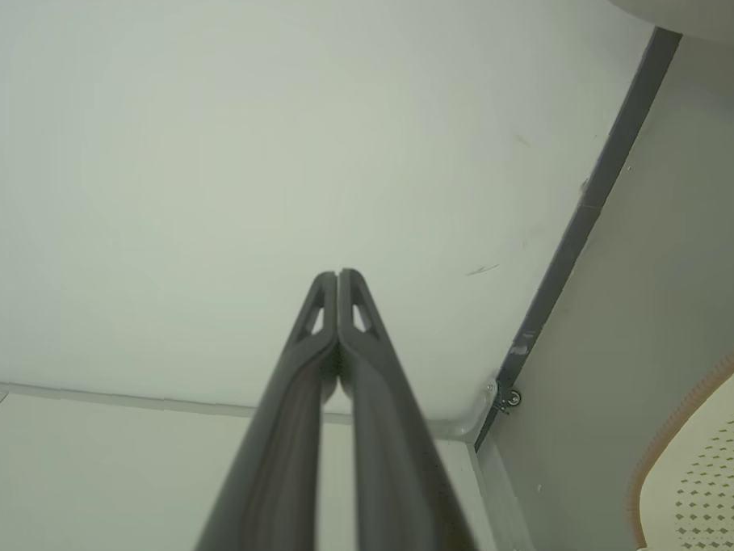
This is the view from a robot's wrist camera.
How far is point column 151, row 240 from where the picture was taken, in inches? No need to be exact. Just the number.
30
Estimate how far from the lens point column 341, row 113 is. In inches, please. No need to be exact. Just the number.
27
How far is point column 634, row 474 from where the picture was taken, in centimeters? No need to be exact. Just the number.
47
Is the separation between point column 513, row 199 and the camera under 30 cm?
No.
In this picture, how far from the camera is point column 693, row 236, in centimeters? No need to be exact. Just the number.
63
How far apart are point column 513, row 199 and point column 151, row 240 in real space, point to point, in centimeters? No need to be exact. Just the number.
71
